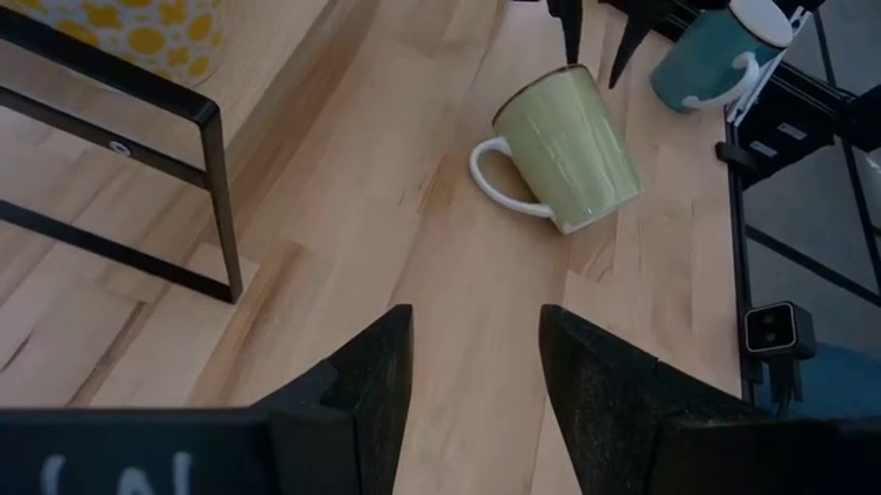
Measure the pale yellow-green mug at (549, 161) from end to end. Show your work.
True size ≈ 12.7 cm
Edges: (515, 94), (582, 227)
Apparent size = √((582 - 515)² + (227 - 94)²) = 149 px
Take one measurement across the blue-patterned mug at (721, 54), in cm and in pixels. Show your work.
True size ≈ 9.8 cm
Edges: (690, 28), (755, 83)
Apparent size = √((755 - 690)² + (83 - 28)²) = 85 px
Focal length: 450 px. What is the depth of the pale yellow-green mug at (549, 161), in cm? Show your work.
Distance from the camera = focal length · true size / apparent size = 450 · 12.7 / 149 = 38.4 cm
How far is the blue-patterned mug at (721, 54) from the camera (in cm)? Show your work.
Distance from the camera = focal length · true size / apparent size = 450 · 9.8 / 85 = 51.9 cm
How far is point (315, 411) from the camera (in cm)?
5.8
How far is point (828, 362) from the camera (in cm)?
40.9
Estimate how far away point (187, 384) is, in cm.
26.8
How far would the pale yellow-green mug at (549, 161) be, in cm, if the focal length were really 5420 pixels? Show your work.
Distance from the camera = focal length · true size / apparent size = 5420 · 12.7 / 149 = 462.0 cm
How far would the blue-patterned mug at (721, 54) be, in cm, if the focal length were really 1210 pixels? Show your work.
Distance from the camera = focal length · true size / apparent size = 1210 · 9.8 / 85 = 139.5 cm
